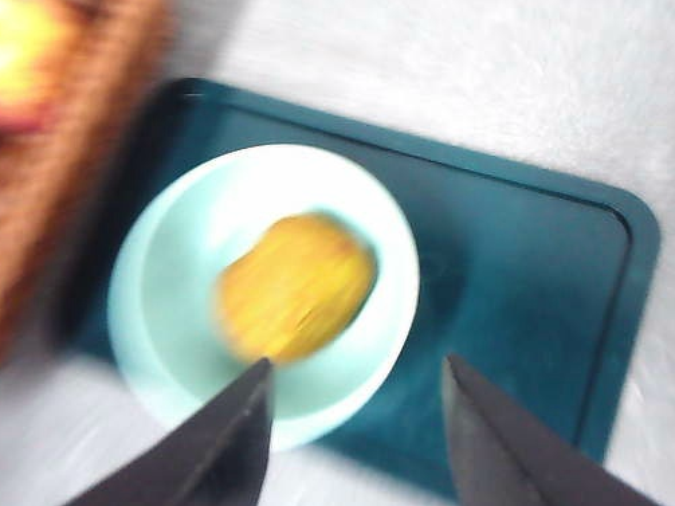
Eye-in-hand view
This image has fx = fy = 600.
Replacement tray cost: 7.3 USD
The yellowish fruit located at 294,286 — depth? Measure in cm. Leave out the unit.
Answer:
25.1
Give me the range from the camera to point 78,491. Measure in cm. Leave out the unit.
Answer:
29.8
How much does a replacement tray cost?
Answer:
7.3 USD
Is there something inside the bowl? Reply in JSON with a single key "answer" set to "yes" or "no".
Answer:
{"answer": "yes"}
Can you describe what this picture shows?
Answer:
A blurry view past two dark gripper fingers shows a pale bowl holding a yellow-orange object on a dark teal tray, with part of a brown woven basket at the upper left.
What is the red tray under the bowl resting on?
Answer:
The tray is dark teal, not red; it's on a pale grey surface.
Distance of the yellowish fruit located at 294,286 relative to point 532,388? Measure in cm. Leave out the unit.
Answer:
11.5
